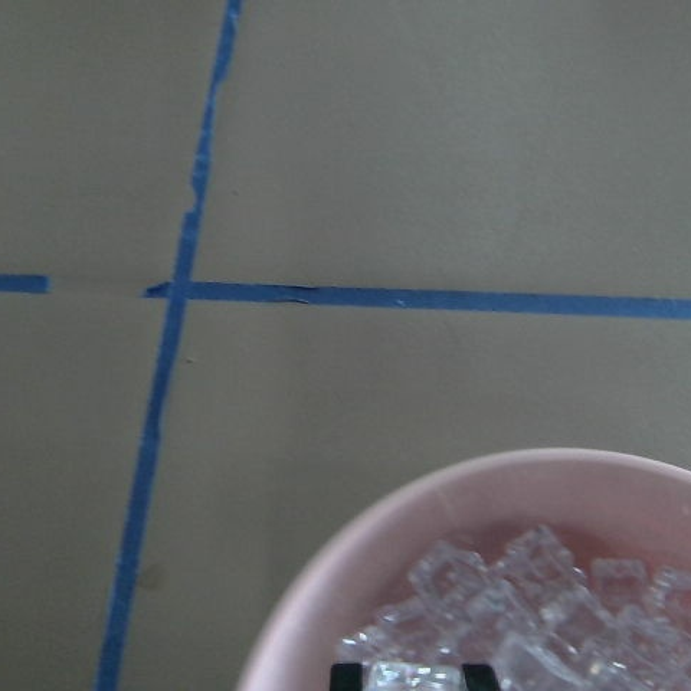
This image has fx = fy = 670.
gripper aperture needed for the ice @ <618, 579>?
1.8 cm.
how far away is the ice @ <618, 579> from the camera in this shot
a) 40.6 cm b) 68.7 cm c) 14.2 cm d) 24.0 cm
d)
